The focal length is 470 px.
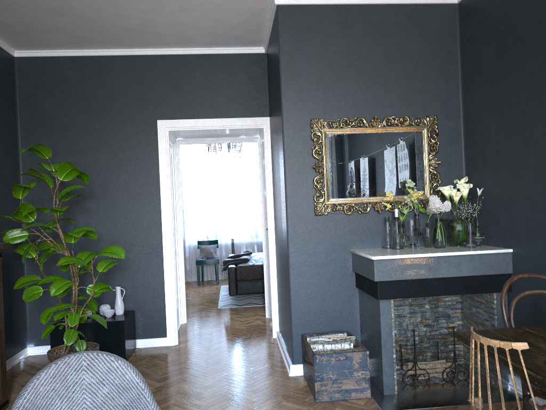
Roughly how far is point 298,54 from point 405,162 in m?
1.22

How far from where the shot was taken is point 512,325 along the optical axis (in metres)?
2.37

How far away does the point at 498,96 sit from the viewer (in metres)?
3.40

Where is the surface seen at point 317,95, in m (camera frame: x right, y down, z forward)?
(0.36, -0.88, 3.81)

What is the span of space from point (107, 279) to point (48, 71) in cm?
215

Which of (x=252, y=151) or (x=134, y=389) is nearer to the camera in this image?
(x=134, y=389)

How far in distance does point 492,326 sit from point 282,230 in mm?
1767

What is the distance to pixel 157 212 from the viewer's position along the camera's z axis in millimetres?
4805

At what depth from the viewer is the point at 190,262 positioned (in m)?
9.28

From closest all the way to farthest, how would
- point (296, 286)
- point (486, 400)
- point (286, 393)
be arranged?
point (486, 400) → point (286, 393) → point (296, 286)

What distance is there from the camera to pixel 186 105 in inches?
191

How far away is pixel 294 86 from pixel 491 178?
1.66 meters

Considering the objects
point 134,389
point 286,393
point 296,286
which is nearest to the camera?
point 134,389

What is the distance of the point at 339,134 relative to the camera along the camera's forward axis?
380 cm

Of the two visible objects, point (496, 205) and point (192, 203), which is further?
point (192, 203)

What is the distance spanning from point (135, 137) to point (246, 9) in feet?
5.62

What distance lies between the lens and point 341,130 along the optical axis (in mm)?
3792

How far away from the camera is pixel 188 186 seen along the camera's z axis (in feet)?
30.5

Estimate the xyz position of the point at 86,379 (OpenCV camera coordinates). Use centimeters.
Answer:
(-68, 64, 173)

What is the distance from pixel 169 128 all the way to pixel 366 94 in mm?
2047

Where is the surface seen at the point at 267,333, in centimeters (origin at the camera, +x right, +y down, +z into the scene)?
(-6, 138, 505)

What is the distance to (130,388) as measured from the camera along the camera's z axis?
5.64 ft

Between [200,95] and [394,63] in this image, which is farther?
[200,95]
